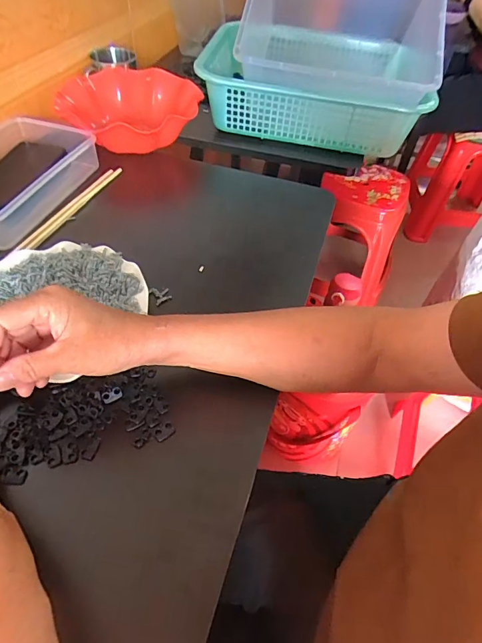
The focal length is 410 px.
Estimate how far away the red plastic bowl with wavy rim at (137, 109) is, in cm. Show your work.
Endpoints: (53, 106), (198, 114)
True size: about 24.8 cm
Size in pixels = sqrt((198 - 53)^2 + (114 - 106)^2) = 145 px
Distance from the camera = focal length * true size / size in pixels = 410 * 24.8 / 145 = 70.1 cm
